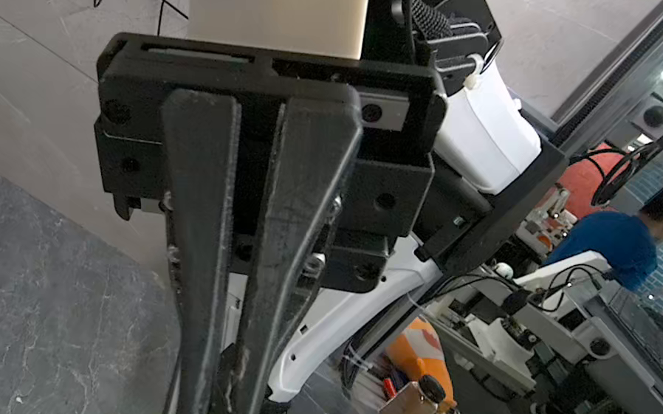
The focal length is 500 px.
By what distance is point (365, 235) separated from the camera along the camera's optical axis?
172 mm

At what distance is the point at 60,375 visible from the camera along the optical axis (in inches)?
19.28

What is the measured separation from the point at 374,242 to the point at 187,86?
80mm

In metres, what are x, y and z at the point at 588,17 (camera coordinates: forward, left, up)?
(0.721, -0.304, 0.220)

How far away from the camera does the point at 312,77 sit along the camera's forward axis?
150 millimetres

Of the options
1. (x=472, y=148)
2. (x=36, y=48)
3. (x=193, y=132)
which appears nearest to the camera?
(x=193, y=132)

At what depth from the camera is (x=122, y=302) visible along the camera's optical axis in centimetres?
64.1

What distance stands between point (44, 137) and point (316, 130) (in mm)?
731

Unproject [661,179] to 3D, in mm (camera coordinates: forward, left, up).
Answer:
(717, -380, 29)

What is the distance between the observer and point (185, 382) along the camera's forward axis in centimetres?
10.0

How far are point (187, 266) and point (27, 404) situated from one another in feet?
1.532

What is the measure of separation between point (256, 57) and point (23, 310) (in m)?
0.526

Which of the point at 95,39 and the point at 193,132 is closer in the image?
the point at 193,132

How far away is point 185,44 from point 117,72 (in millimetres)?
24

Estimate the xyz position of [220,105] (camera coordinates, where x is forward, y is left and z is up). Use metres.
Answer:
(0.123, 0.029, 0.024)

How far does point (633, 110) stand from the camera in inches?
29.26

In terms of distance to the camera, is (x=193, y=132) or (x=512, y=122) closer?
(x=193, y=132)

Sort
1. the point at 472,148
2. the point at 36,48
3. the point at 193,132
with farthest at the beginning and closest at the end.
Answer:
the point at 36,48
the point at 472,148
the point at 193,132

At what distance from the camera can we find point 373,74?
15.1cm

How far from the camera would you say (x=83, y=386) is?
0.502m

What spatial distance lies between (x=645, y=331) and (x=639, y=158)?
0.252 m

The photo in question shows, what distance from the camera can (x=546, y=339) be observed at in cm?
85.0

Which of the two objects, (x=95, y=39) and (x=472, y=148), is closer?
(x=472, y=148)
